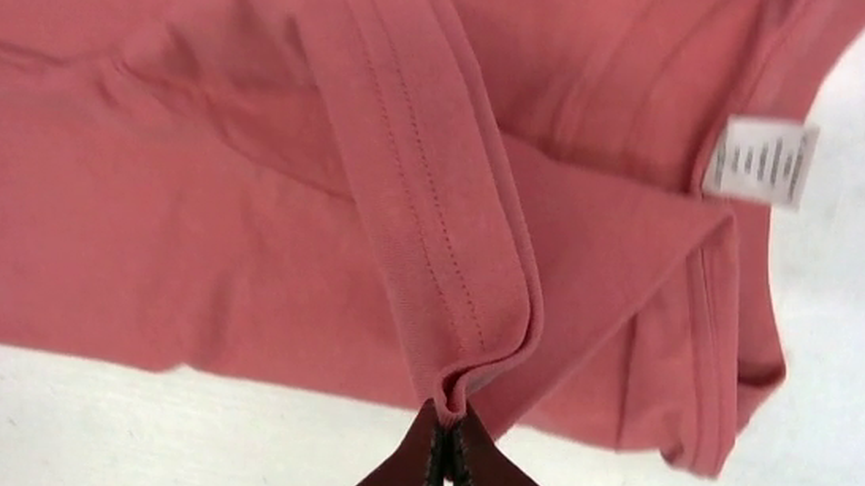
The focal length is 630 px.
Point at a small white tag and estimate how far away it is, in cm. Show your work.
Pixel: (762, 155)
Edge pixels: (715, 151), (808, 167)
Span in the image = √((808 − 715)² + (167 − 151)²) = 94 px
Physical span ≈ 2.9 cm
Distance from the camera = focal length × physical span ÷ span in the image = 630 × 2.9 ÷ 94 = 19.4 cm
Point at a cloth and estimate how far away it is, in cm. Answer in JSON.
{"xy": [374, 167], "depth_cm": 14.9}
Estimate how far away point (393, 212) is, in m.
0.149
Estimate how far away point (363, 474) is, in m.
0.280
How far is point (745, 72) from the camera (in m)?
0.197
